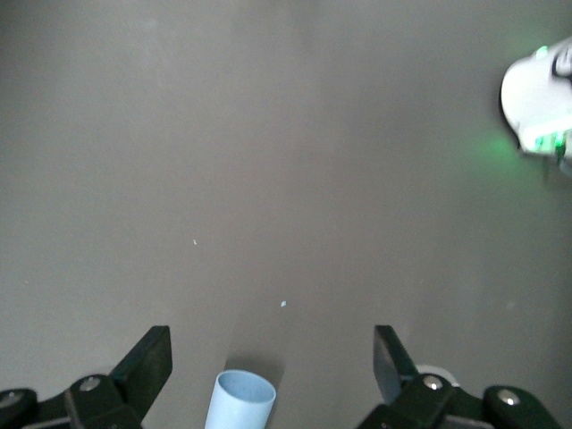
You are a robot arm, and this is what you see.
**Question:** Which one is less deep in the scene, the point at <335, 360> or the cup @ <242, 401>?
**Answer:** the cup @ <242, 401>

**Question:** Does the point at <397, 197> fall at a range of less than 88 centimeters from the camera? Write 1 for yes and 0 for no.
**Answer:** 1

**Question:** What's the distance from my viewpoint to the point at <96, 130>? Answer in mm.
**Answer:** 455 millimeters

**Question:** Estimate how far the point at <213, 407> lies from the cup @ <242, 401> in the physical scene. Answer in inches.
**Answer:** 1.7 inches

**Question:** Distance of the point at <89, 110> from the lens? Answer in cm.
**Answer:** 45.5 centimeters

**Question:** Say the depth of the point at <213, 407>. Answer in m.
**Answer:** 0.409 meters

